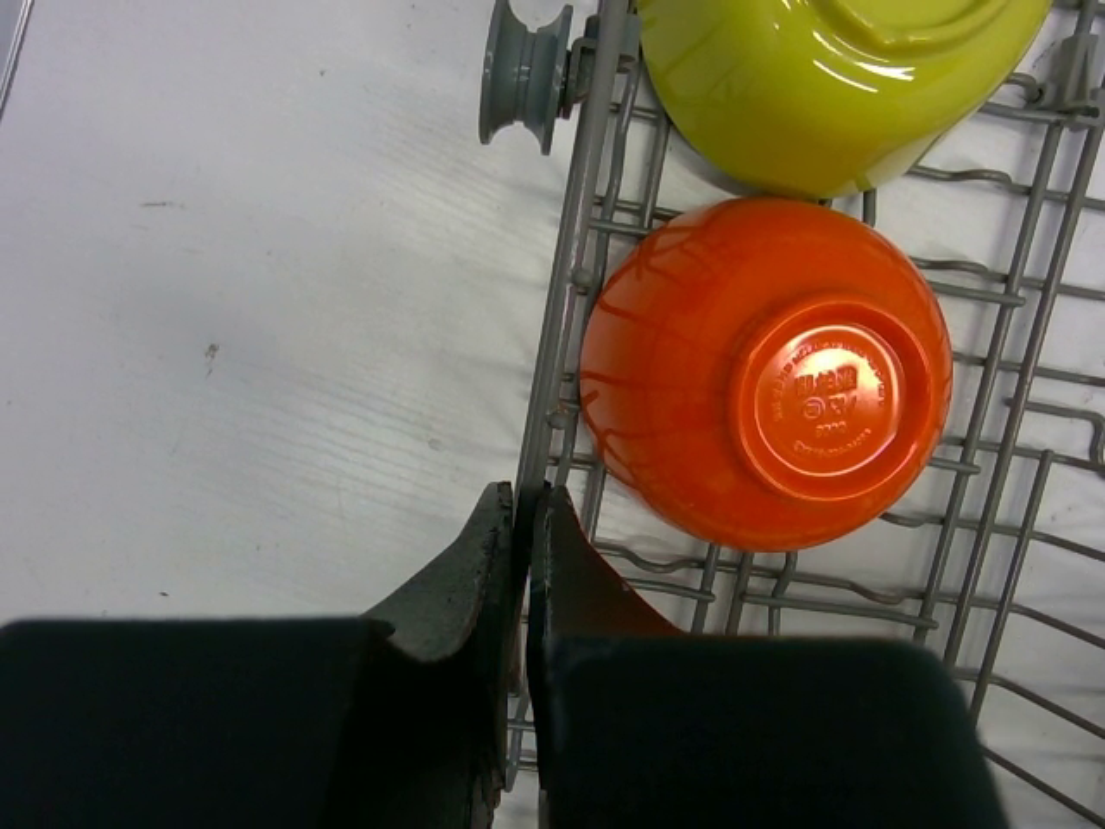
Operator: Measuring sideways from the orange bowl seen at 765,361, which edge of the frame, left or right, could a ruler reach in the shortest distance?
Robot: right
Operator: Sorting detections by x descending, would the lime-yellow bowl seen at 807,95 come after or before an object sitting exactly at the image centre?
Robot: before
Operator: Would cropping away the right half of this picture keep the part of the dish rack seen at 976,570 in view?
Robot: no
